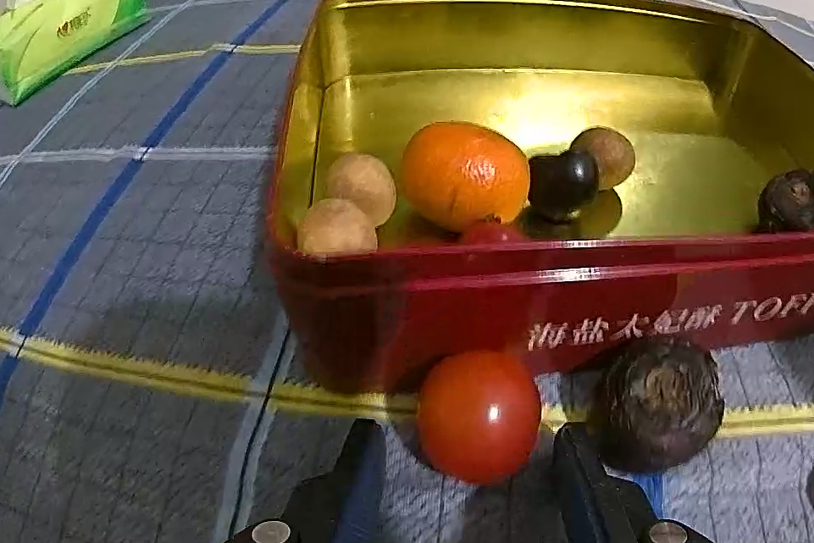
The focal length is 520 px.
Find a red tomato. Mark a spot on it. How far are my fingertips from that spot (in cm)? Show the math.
Where the fingertips would meet: at (467, 434), depth ≈ 13.1 cm
Red tomato: at (479, 417), depth ≈ 10.9 cm
Forward = object depth − fingertip depth = 10.9 − 13.1 = -2.2 cm
Right of the fingertips ≈ 0.3 cm
Down from the fingertips ≈ -1.0 cm
Straight-line distance = √(forward² + right² + down²) = √((-2.2)² + 0.3² + (-1.0)²) = 2.4 cm
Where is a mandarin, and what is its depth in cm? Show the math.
Position in the image: (465, 175)
Opposite edges: (400, 174), (529, 181)
Size in the image = √((529 − 400)² + (181 − 174)²) = 129 px
Physical size ≈ 4.1 cm
Distance from the camera = focal length × physical size ÷ size in the image = 520 × 4.1 ÷ 129 = 16.5 cm
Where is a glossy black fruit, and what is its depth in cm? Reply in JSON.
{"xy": [564, 184], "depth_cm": 17.1}
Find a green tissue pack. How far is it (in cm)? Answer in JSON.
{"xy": [58, 31], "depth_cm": 24.9}
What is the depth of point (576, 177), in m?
0.170
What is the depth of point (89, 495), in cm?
10.9
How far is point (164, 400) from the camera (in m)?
0.131
